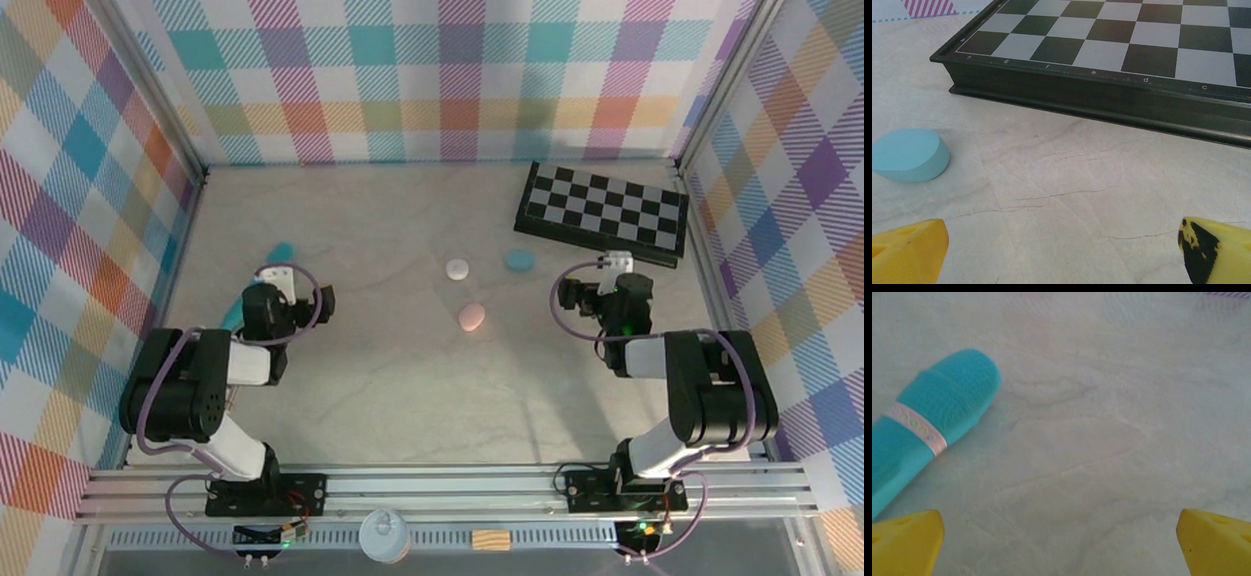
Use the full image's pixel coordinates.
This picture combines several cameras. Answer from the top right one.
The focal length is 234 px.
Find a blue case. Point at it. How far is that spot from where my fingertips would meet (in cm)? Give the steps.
Where the fingertips would meet: at (1062, 230), depth ≈ 9.3 cm
Blue case: at (908, 155), depth ≈ 17.4 cm
Forward = object depth − fingertip depth = 17.4 − 9.3 = 8.1 cm
Right of the fingertips ≈ -11.4 cm
Down from the fingertips ≈ -2.6 cm
Straight-line distance = √(forward² + right² + down²) = √(8.1² + (-11.4)² + (-2.6)²) = 14.2 cm
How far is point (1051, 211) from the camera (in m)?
0.16
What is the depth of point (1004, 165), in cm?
18.8
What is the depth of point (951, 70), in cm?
22.6
